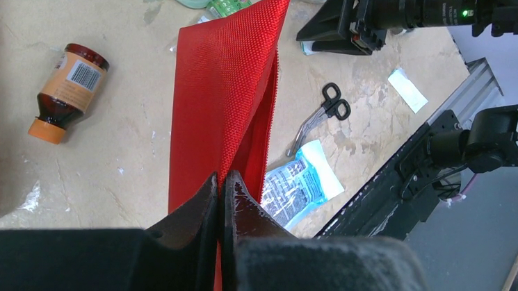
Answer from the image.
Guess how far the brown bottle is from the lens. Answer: 28.1cm
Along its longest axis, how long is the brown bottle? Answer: 9.7cm
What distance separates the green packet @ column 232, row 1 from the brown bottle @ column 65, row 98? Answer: 24.1cm
